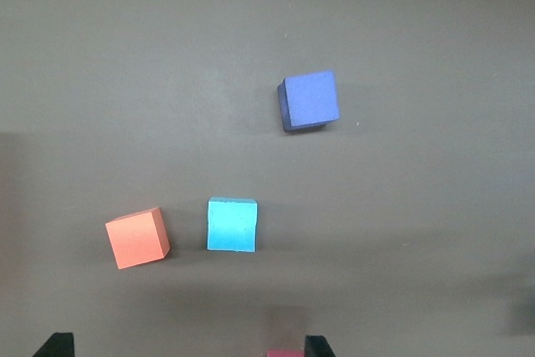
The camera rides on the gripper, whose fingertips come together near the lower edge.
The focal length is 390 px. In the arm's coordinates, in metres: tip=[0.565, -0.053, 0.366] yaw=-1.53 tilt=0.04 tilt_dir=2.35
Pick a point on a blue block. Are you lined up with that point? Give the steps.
Blue block: pixel (231, 216)
Going straight down, the gripper lands at: (215, 217)
Offset right in the picture ≈ 0.020 m
Offset up in the picture ≈ 0.000 m
Picture right, in the arm's axes = (cos(yaw), sin(yaw)) = (cos(-1.53), sin(-1.53)) = (0.041, -0.999)
Picture up, in the arm's axes = (-sin(yaw), cos(yaw)) = (0.999, 0.041)
Move = offset right × picture right + offset up × picture up = 0.020 × (0.041, -0.999) + 0.000 × (0.999, 0.041) = (0.001, -0.020) m
New position = tip + move = (0.565, -0.053) + (0.001, -0.020) = (0.566, -0.073) m
Length of the move = √(0.001² + (-0.020)²) = 0.02002 m
Lined up (within 0.02 m)? 0.02002 ≥ 0.02, so no
